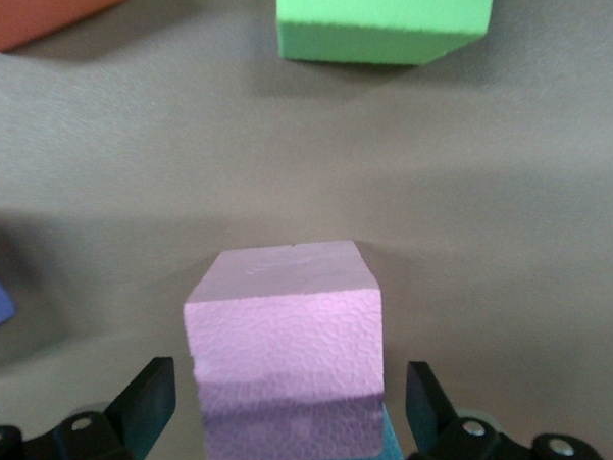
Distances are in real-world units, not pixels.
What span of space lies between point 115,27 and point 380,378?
6.51 inches

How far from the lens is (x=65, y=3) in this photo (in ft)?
0.48

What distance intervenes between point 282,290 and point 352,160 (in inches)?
2.98

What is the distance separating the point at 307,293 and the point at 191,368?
10.2cm

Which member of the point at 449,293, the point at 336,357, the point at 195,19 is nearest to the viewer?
the point at 336,357

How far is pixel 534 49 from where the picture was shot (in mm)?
163

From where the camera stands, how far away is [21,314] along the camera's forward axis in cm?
18.1

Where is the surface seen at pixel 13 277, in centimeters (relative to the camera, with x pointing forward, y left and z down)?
(17.7, 13.0, 2.1)

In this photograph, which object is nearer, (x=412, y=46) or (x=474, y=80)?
(x=412, y=46)

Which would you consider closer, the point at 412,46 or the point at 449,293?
the point at 412,46

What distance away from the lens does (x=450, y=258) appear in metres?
0.18

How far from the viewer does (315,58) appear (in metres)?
0.16

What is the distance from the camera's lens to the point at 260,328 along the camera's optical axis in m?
0.12

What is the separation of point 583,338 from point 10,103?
0.28 meters

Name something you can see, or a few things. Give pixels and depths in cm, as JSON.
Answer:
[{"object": "pink block", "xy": [284, 340], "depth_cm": 11.6}]

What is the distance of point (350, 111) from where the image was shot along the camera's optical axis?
167 mm

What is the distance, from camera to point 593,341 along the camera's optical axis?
0.19 metres

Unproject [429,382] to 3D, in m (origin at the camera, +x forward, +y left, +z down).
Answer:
(0.129, -0.041, 0.051)
